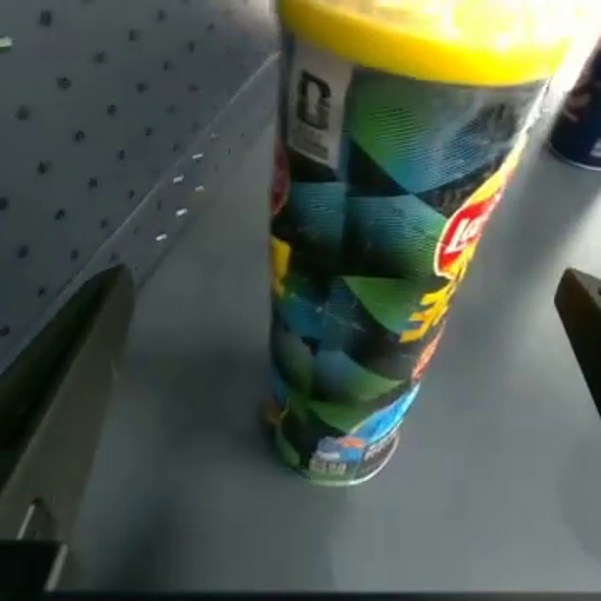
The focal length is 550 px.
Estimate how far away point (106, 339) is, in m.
0.106
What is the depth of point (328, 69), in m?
0.114
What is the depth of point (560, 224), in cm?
38.1
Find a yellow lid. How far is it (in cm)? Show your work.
Position in the image: (478, 42)
Edge pixels: (314, 42), (568, 42)
Span in the image = 568 - 314 = 254 px
Physical span ≈ 5.2 cm
Depth = focal length × physical span / span in the image = 550 × 5.2 / 254 = 11.3 cm
